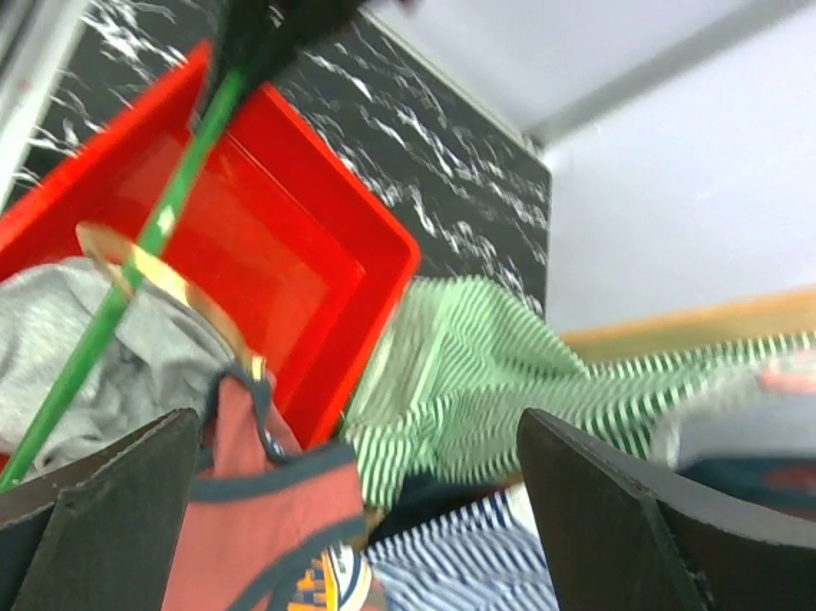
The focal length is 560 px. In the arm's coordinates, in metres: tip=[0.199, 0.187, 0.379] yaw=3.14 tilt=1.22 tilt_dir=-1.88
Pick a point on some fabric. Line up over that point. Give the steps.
Fabric: at (158, 369)
Spot straight below the gripper: (58, 465)
Error right in the picture ≈ 0.043 m
Error up in the picture ≈ 0.066 m
Picture right, in the arm's axes = (cos(yaw), sin(yaw)) = (cos(3.14), sin(3.14)) = (-1.000, 0.002)
Picture up, in the arm's axes = (-sin(yaw), cos(yaw)) = (-0.002, -1.000)
Move = error right * picture right + error up * picture up = 0.043 * (-1.000, 0.002) + 0.066 * (-0.002, -1.000) = (-0.043, -0.066) m
New position = tip + move = (0.199, 0.187) + (-0.043, -0.066) = (0.156, 0.121) m
Distance to move = sqrt((-0.043)^2 + (-0.066)^2) = 0.079 m
Lined up before the move (within 0.02 m)? 0.079 >= 0.02, so no
